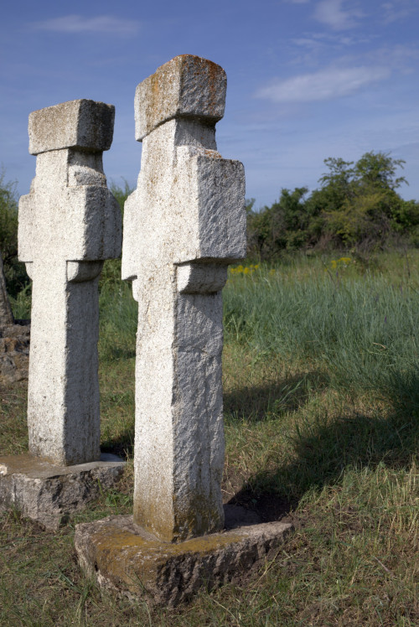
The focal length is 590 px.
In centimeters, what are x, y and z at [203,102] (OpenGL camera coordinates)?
(-3, 90, -252)

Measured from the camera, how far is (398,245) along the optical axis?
12.0 meters

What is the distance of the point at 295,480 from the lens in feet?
11.3

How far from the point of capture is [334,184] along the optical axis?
59.0 ft

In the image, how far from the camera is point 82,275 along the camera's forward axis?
3645 mm

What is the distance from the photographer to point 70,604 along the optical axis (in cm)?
258

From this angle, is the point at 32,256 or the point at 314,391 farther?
the point at 314,391

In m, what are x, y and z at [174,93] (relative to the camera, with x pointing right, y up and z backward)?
(-0.15, 0.92, -2.48)

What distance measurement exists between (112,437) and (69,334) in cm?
120

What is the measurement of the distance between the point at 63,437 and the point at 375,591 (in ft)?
6.75

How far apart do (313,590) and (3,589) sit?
1409 millimetres

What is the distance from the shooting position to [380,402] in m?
4.25

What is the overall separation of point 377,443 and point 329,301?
2.60m

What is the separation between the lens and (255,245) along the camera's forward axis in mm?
15414

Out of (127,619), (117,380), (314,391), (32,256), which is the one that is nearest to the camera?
(127,619)

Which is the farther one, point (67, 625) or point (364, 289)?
point (364, 289)

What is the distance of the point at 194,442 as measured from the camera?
8.47 feet

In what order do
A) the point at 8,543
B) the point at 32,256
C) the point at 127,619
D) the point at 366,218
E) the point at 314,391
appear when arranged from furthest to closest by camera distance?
the point at 366,218 → the point at 314,391 → the point at 32,256 → the point at 8,543 → the point at 127,619

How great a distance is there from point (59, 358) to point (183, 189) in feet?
5.53

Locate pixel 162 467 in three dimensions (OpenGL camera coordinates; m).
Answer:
(-0.20, -0.67, -2.58)

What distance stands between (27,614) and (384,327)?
372cm

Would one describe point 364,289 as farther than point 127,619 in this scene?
Yes

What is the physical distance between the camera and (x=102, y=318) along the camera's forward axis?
8.79 meters
